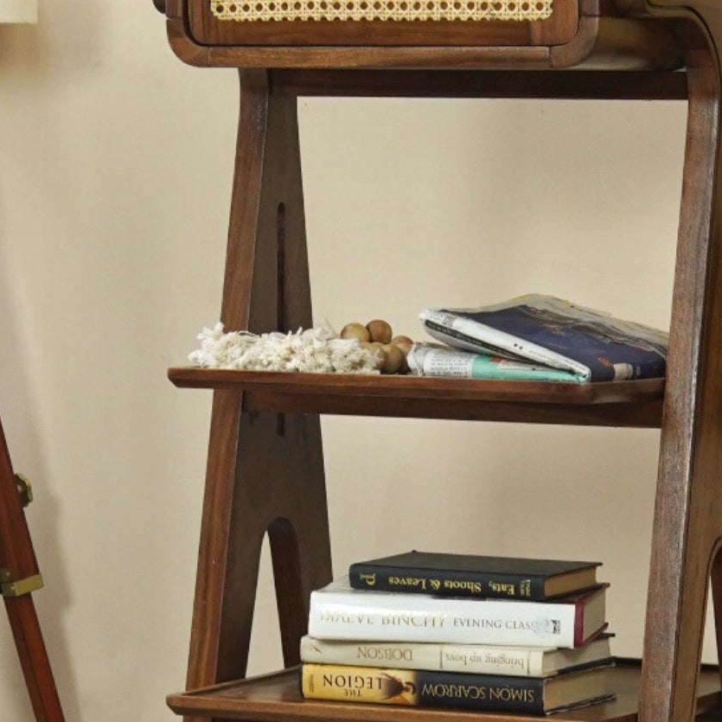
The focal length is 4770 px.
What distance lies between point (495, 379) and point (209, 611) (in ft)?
1.74

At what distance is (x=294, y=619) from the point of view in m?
5.56

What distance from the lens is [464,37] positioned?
460 centimetres

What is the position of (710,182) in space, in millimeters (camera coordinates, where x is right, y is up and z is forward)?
(351, 180, 4793)

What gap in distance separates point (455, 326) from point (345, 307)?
58.0 inches

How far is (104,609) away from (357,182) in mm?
759

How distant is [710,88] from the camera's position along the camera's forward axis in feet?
15.9

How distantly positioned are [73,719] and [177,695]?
1.81 m

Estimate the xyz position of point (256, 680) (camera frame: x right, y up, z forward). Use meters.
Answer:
(-0.11, -0.35, 5.18)

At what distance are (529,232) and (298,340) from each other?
1248 mm

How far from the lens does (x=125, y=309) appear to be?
6.59 metres

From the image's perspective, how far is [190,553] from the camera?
6545mm

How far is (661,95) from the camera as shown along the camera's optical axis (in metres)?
5.28

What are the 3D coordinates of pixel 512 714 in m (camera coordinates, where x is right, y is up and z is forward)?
(0.15, -0.35, 4.69)

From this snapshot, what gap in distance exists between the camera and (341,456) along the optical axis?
6.34m

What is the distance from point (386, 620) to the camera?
15.9 ft

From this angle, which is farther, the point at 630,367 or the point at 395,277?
the point at 395,277

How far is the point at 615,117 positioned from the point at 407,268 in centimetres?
39

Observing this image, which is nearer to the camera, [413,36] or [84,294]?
[413,36]

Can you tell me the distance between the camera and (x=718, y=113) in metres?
4.83

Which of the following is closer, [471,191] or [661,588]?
[661,588]
